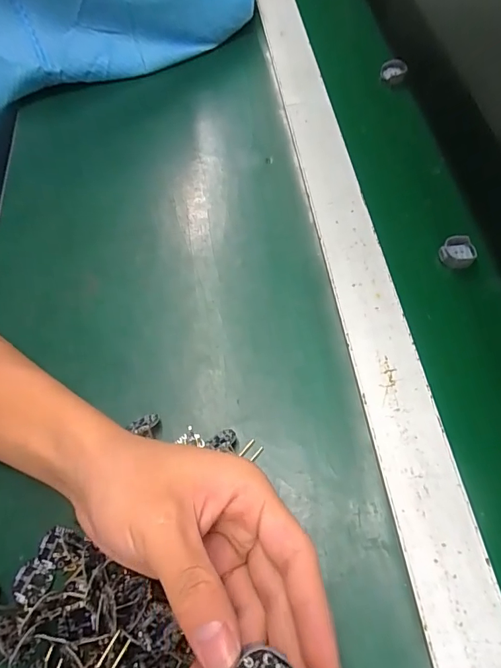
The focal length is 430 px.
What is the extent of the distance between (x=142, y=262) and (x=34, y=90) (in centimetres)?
28.6

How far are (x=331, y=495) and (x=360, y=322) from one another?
0.435 ft

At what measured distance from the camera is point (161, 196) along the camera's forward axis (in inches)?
16.87

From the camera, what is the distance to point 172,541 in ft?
0.56

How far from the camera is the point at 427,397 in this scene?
1.009 feet

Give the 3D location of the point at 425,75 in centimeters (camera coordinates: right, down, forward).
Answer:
(41.9, -61.8, 103.8)

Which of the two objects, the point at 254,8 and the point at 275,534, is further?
the point at 254,8

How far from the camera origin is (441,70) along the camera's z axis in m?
1.01

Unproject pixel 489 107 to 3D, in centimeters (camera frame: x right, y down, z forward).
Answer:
(67.3, -63.8, 122.1)

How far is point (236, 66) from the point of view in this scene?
20.24 inches

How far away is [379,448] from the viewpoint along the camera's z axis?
294 mm

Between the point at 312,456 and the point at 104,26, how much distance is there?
0.52 meters

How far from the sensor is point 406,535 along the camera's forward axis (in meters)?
0.27

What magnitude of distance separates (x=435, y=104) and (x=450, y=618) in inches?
44.84

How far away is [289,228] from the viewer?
39.5cm

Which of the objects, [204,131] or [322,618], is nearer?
[322,618]

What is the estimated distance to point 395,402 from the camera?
1.012ft

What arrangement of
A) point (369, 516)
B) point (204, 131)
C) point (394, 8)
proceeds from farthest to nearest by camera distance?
1. point (394, 8)
2. point (204, 131)
3. point (369, 516)

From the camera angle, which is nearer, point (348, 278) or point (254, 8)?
point (348, 278)

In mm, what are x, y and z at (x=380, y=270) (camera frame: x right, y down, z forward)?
(108, -53, 359)

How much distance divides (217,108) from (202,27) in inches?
4.44

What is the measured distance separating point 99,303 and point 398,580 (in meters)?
0.30

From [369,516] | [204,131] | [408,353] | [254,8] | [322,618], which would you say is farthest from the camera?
[254,8]
